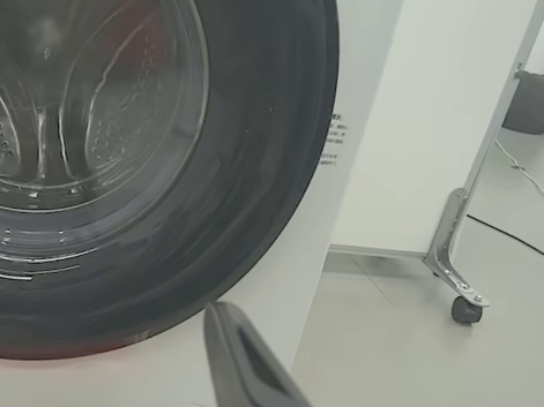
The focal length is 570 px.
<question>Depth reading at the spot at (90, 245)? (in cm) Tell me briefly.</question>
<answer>It's 49.0 centimetres away.</answer>
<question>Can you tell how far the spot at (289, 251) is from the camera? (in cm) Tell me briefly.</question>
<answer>About 55.0 centimetres.</answer>
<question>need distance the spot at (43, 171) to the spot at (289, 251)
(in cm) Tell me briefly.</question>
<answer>Around 23.9 centimetres.</answer>
